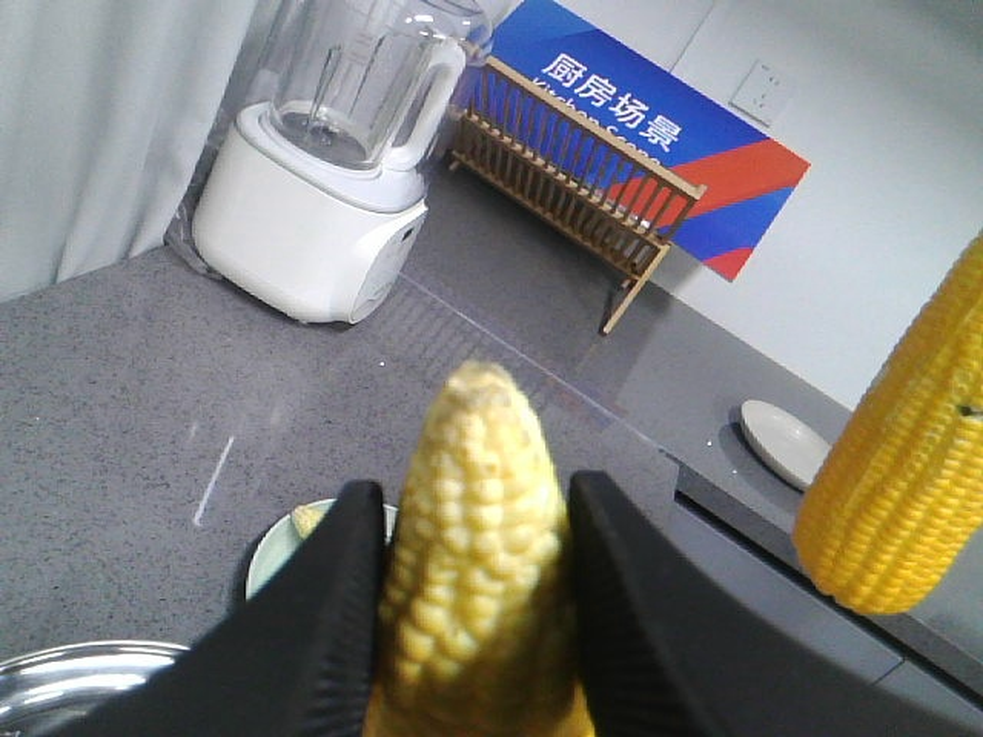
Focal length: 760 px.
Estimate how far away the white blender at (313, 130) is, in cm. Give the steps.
Real size ≈ 19.9 cm
Edge pixels: (251, 104), (424, 176)
Apparent size = √((424 − 251)² + (176 − 104)²) = 187 px
Distance from the camera = focal length × real size / apparent size = 760 × 19.9 / 187 = 80.9 cm
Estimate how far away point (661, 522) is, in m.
0.878
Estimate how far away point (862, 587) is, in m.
0.279
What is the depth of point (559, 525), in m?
0.110
